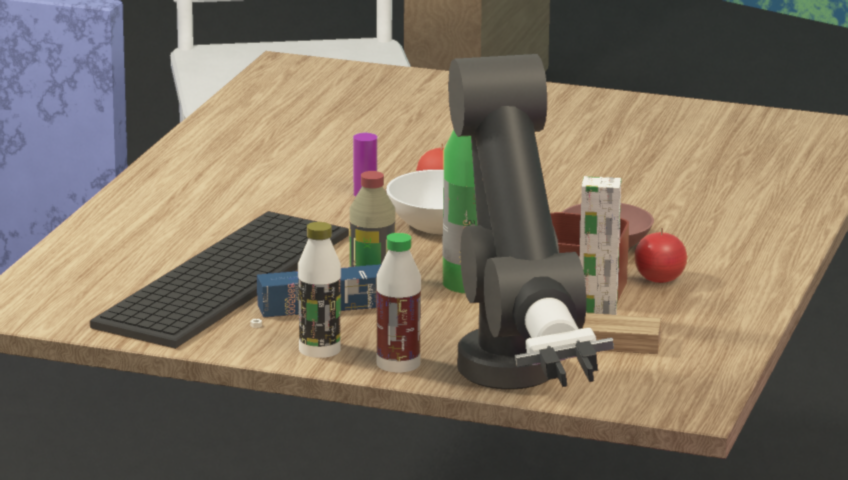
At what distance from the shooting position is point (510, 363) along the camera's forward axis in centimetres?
372.4

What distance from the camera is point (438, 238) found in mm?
4190

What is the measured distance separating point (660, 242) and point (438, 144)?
605 mm

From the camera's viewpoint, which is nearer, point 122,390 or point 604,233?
point 604,233

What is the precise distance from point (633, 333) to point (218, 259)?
23.34 inches

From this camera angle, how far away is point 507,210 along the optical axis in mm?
3653

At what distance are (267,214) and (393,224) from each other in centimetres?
28.7

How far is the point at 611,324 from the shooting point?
385.3cm

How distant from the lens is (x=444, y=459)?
205.71 inches

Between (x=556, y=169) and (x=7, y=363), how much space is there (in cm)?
151.7

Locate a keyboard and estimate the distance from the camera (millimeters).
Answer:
(211, 282), 3998 millimeters

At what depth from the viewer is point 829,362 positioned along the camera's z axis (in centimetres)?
560.8

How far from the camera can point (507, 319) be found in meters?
3.603

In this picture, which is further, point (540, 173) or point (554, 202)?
point (554, 202)

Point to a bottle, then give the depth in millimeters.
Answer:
[398,307], 3749 millimeters

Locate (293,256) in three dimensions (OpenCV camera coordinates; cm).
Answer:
(-17.4, 2.2, 408.5)

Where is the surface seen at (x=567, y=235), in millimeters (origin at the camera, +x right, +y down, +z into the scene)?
(190, -6, 4063)

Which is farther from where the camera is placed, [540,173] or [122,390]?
[122,390]

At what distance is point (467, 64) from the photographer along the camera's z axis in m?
3.707
